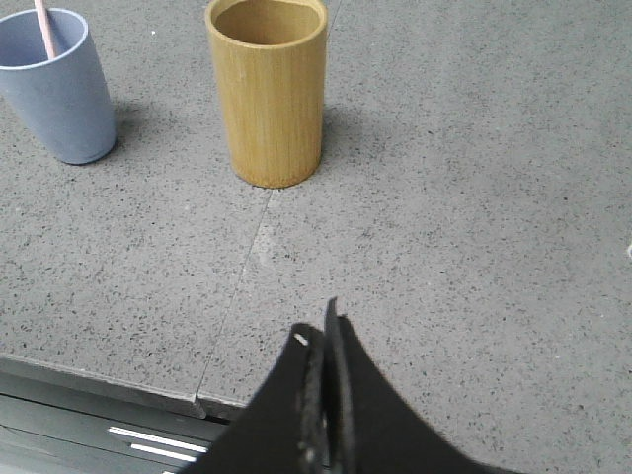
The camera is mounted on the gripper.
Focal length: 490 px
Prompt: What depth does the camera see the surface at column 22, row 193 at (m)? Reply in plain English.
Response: The surface at column 22, row 193 lies at roughly 0.399 metres from the camera.

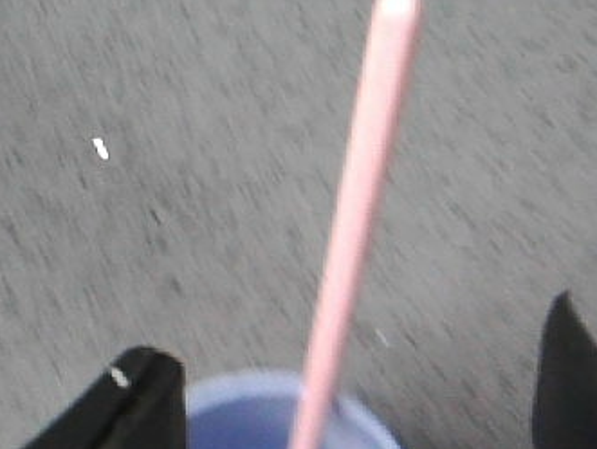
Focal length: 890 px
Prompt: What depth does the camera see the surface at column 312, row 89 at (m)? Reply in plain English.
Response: The surface at column 312, row 89 lies at roughly 0.377 metres from the camera.

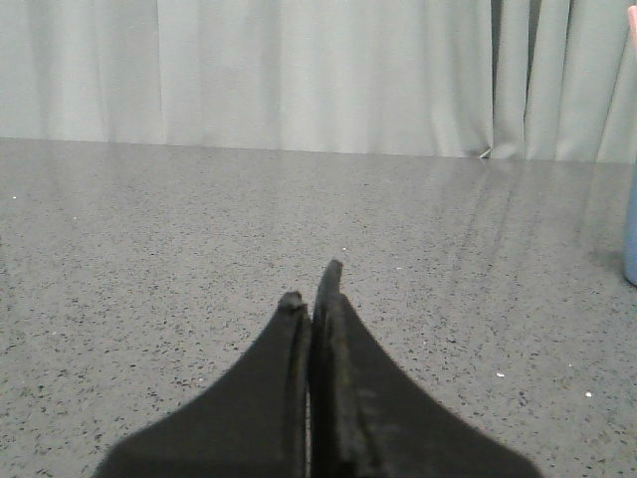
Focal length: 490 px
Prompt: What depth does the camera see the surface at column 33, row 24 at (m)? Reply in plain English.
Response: The surface at column 33, row 24 lies at roughly 0.711 metres from the camera.

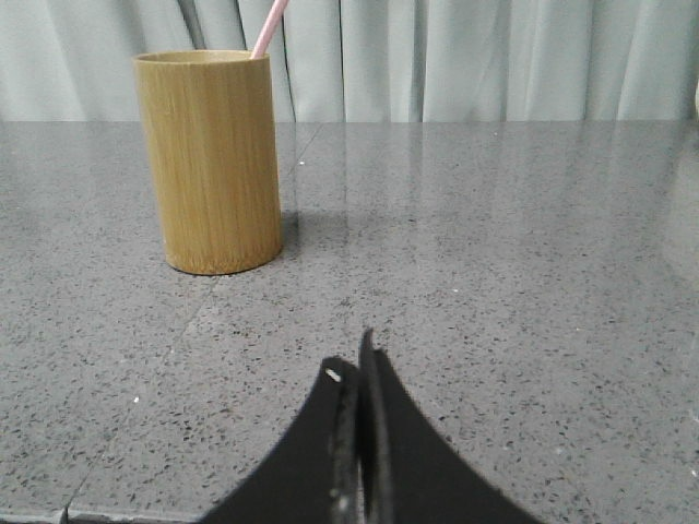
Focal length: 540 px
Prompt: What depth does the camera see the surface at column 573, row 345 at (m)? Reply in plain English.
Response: The surface at column 573, row 345 lies at roughly 0.270 metres from the camera.

